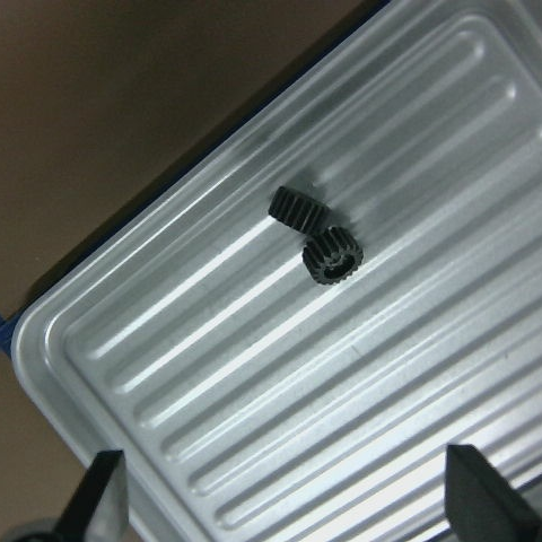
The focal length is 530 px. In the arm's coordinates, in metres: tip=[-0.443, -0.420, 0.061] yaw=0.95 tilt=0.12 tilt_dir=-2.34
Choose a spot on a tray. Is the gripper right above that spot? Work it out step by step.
Tray: pixel (220, 374)
Where the gripper would land: (289, 389)
Error right in the image ≈ -0.030 m
Error up in the image ≈ 0.006 m
Image right, in the arm's axes = (cos(yaw), sin(yaw)) = (cos(0.95), sin(0.95)) = (0.582, 0.813)
Image up, in the arm's axes = (-sin(yaw), cos(yaw)) = (-0.813, 0.582)
Move = error right · image right + error up · image up = -0.030 · (0.582, 0.813) + 0.006 · (-0.813, 0.582) = (-0.022, -0.021) m
Goal = tip + move = (-0.443, -0.420) + (-0.022, -0.021) = (-0.465, -0.441) m
Length of the move = √((-0.022)² + (-0.021)²) = 0.030 m
Lined up (within 0.02 m)? 0.030 ≥ 0.02, so no
